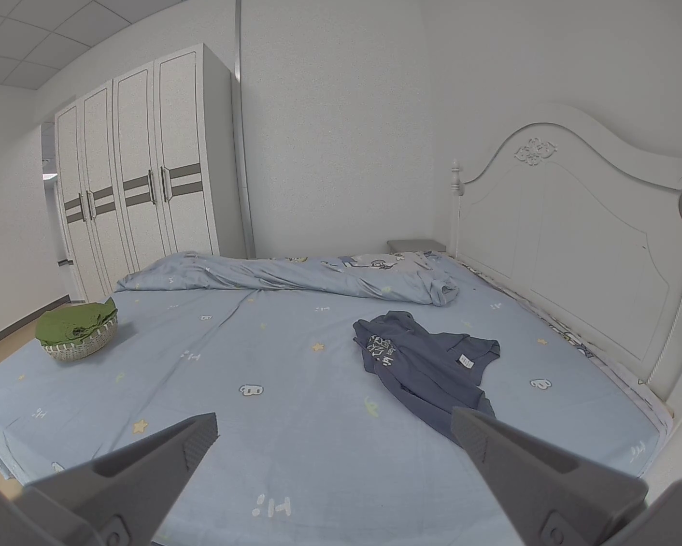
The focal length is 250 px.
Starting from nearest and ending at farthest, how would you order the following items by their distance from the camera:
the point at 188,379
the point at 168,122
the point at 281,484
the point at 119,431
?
the point at 281,484
the point at 119,431
the point at 188,379
the point at 168,122

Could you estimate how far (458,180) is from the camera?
140.8 centimetres

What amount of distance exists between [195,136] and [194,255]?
78.1 cm

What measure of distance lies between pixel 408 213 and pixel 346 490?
2.01 meters

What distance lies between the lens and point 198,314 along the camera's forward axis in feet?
2.69

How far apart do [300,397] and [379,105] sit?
211.3 centimetres

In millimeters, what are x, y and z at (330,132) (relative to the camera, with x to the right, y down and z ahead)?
(-74, -1120, 1864)

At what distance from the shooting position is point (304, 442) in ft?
1.14

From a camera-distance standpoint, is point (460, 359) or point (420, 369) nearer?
point (420, 369)

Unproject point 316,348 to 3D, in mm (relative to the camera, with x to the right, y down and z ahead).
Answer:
(-61, 190, 615)

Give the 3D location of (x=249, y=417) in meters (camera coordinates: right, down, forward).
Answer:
(-0.166, 0.261, 0.394)

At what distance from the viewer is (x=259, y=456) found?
315 millimetres

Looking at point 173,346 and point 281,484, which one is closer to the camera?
point 281,484

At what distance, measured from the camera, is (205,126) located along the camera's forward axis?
4.465 ft

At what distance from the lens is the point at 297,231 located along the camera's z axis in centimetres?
208.0

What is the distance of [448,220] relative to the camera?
170.2cm

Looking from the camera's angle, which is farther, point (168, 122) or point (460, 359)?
point (168, 122)

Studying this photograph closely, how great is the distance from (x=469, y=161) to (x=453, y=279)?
70.7 centimetres

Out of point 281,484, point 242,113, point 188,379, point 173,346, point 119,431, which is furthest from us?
point 242,113

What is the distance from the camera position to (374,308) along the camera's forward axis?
824 millimetres

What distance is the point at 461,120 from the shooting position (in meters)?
1.29

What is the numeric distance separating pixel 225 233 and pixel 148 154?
31.72 inches

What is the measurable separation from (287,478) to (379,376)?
0.27m
